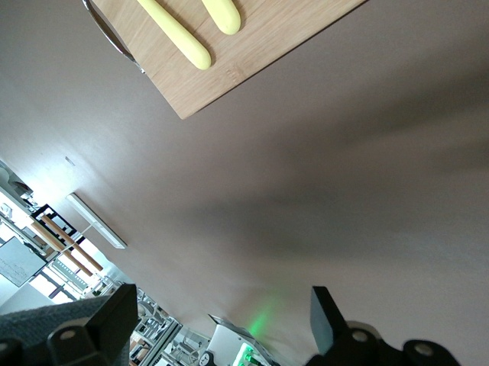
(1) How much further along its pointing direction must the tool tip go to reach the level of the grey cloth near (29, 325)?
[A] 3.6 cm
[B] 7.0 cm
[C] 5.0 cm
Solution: C
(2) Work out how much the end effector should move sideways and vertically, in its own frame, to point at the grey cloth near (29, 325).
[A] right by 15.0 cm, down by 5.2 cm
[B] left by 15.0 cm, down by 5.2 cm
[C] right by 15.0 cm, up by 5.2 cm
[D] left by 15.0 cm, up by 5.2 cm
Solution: B
